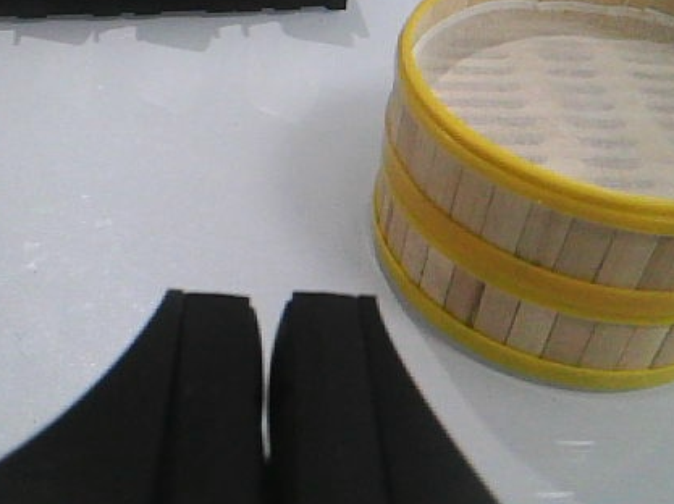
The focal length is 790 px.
Between point column 390, row 401 and the white paper liner at pixel column 598, row 104, which is nearer the lens?
Point column 390, row 401
Between point column 673, row 496 and point column 262, row 65, which is nearer the lens?
Point column 673, row 496
Between point column 634, row 97 and point column 147, row 433, which is nearer the lens?
Point column 147, row 433
Between point column 354, row 424 and point column 147, row 288, which is nearer the lens?
Point column 354, row 424
